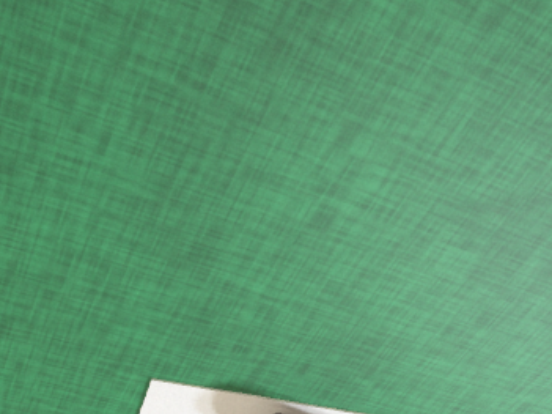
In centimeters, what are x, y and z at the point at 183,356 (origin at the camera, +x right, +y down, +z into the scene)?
(-4.1, 6.6, 25.3)

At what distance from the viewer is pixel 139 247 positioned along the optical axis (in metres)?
0.219

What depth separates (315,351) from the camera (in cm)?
26.3

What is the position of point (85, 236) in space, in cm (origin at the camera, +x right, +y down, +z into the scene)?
(-7.1, 1.1, 21.2)

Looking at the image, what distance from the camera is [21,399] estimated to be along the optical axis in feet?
0.827

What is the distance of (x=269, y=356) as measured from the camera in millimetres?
260

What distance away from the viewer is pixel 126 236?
8.47 inches

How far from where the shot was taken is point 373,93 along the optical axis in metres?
0.201

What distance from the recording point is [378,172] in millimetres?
218

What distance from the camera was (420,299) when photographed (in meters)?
0.255

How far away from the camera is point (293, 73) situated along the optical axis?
193mm
